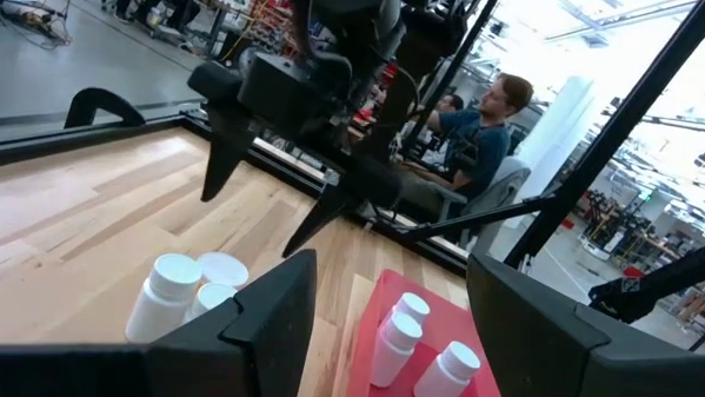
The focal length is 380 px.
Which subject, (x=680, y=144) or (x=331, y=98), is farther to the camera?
(x=680, y=144)

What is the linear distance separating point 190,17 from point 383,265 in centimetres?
513.3

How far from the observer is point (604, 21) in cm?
415.5

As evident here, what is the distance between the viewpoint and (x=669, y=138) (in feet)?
13.485

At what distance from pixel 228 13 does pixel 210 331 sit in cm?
521.8

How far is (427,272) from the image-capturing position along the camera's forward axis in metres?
0.729

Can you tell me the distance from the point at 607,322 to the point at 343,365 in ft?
1.200

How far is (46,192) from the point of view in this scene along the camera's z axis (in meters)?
0.404

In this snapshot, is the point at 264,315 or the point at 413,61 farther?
the point at 413,61

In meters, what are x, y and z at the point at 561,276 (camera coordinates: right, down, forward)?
(2.074, 0.770, 3.684)

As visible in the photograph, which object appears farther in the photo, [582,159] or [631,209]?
[631,209]

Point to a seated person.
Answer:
(490,131)

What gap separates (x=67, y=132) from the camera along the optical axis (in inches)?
19.82

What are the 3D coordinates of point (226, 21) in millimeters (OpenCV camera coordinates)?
(-1497, -2100, 4593)

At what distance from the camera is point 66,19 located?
389.2cm

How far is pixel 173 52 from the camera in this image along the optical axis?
15.488ft

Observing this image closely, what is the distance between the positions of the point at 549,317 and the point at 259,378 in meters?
0.052

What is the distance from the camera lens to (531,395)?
0.237 ft
